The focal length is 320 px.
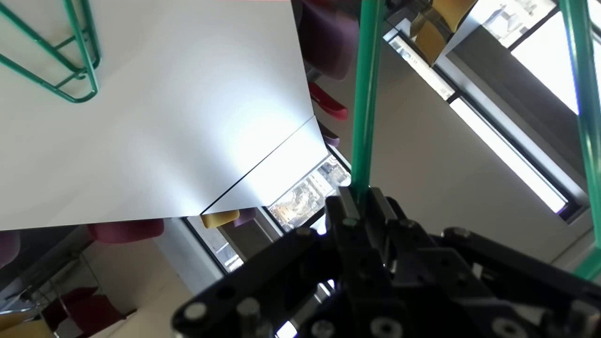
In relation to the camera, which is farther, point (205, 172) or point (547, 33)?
point (547, 33)

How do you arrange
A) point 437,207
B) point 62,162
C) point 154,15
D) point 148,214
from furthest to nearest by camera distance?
point 437,207, point 148,214, point 62,162, point 154,15

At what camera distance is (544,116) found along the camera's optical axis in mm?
3280

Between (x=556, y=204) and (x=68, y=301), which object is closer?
(x=68, y=301)

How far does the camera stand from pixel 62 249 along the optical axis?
2.701 meters

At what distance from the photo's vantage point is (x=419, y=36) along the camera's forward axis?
287.9 centimetres

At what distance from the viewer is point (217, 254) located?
12.840 feet

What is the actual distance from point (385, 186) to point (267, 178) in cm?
177.6

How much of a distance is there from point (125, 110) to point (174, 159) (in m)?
0.328

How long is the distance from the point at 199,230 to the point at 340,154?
1.969 metres

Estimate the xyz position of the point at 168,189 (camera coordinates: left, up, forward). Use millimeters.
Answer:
(426, -70, 1078)

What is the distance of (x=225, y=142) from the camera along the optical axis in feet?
3.563

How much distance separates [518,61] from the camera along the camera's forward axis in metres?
3.369

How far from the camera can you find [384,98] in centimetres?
354.6

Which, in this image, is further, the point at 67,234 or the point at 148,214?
the point at 67,234

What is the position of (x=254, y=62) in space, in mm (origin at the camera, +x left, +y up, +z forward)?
(103, 265, 802)

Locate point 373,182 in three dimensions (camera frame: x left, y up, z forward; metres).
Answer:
(-0.839, -0.153, 3.444)

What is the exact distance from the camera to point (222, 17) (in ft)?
1.957

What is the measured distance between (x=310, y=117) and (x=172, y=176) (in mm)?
790

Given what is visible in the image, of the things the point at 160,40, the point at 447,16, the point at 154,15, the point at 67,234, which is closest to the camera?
the point at 154,15

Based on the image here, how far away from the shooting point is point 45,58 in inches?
16.62

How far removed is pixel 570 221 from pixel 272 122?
3.569 metres

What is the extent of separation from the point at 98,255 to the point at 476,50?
4357 mm
